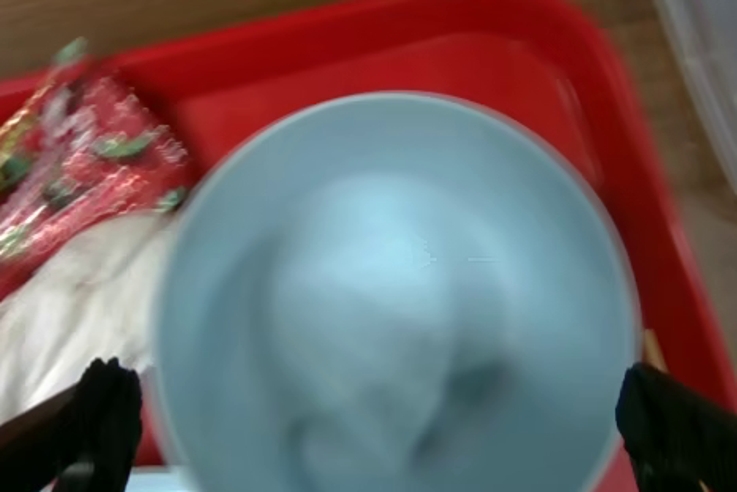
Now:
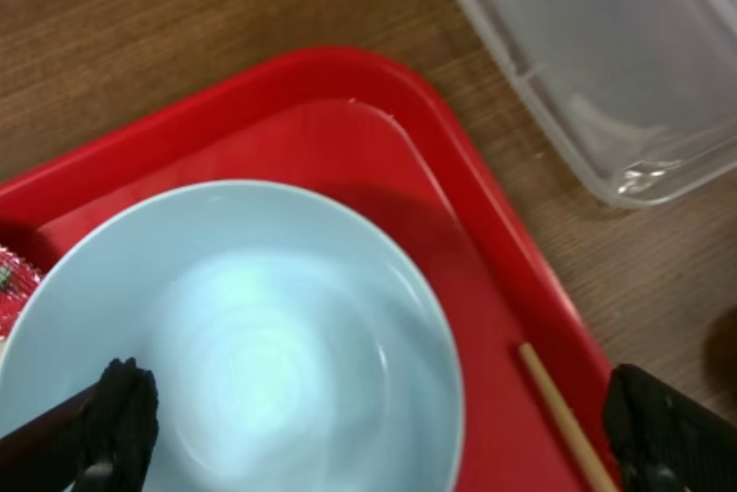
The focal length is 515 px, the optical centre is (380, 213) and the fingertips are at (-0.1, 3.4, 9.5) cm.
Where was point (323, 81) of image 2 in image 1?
[499, 15]
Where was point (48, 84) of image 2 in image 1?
out of view
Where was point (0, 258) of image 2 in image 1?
[138, 126]
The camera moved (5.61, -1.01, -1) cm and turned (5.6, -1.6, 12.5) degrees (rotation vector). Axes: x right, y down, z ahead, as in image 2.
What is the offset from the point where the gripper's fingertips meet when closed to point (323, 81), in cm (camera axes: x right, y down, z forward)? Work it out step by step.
Match in image 1: (499, 15)
Lens distortion: small
With the camera's turn undone = (499, 15) rotated by (-5.6, 1.6, -12.5) degrees = (471, 48)
Shift in x = 471 - 323 = 148 px
Pixels from centre = 471 - 380 = 91 px
Depth = (focal length · move right - pixels from centre · move ahead) / shift = (515 · 5.61 - 91 · (-1)) / 148 = (2889.15 - (-91)) / 148 = 2980.15 / 148 = 20.1 cm
Right of the camera = (x - centre x) · depth / focal length = (323 - 380) · 20.1 / 515 = -2.2 cm
Down from the camera = (y - centre y) · depth / focal length = (81 - 213) · 20.1 / 515 = -5.2 cm
Offset = (right, down, depth) - fingertips = (-2.2, -5.2, 20.1) - (-0.1, 3.4, 9.5) = (-2.1, -8.6, 10.6) cm
Between the fingers? no
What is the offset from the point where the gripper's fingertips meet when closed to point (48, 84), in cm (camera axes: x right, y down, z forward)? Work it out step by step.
Match in image 1: out of view, so can't triangulate
Depth ≈ 20.6 cm
Right of the camera ≈ -13.5 cm
Down from the camera ≈ -5.2 cm
Offset = (right, down, depth) - fingertips = (-13.5, -5.2, 20.6) - (-0.1, 3.4, 9.5) = (-13.4, -8.6, 11.1) cm
Between the fingers? no
